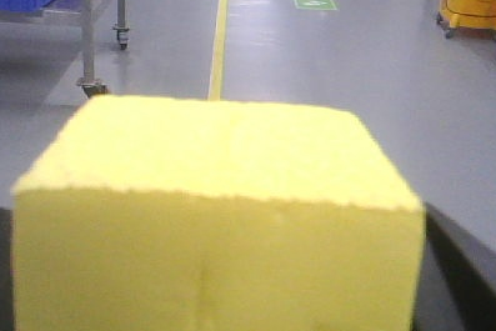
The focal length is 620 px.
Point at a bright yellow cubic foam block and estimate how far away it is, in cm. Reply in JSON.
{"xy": [214, 250], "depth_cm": 7.5}
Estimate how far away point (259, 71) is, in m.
2.877
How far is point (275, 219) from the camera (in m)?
0.074
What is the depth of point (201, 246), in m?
0.075
